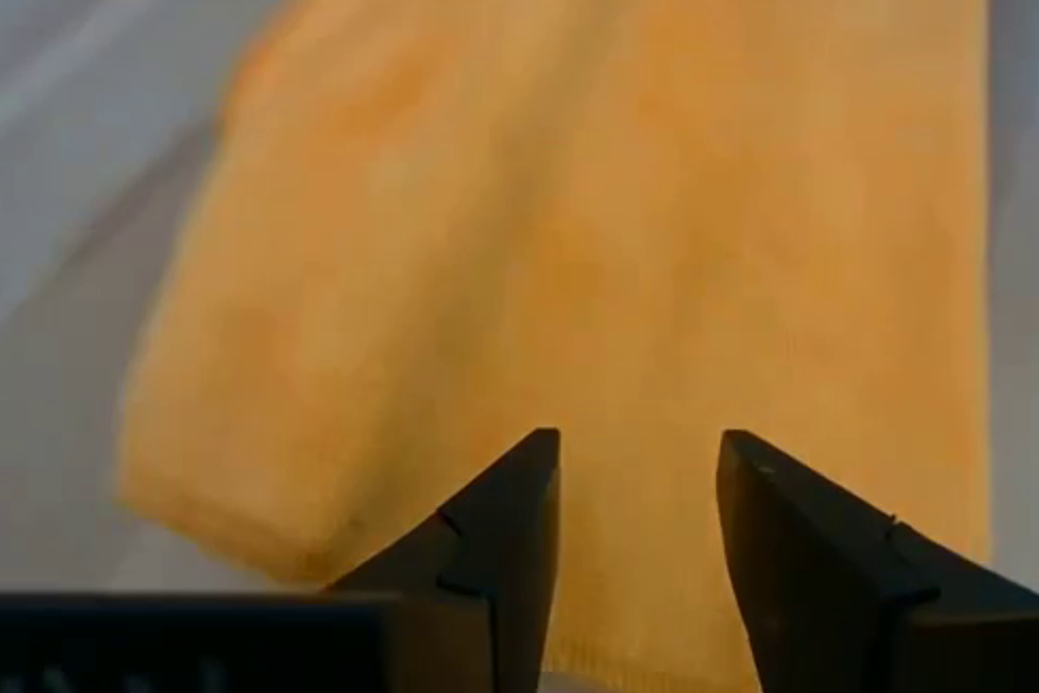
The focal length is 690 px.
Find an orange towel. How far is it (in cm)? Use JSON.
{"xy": [593, 203], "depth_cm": 16.4}
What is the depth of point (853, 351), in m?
0.159
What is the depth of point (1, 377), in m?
0.126
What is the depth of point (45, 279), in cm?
13.5
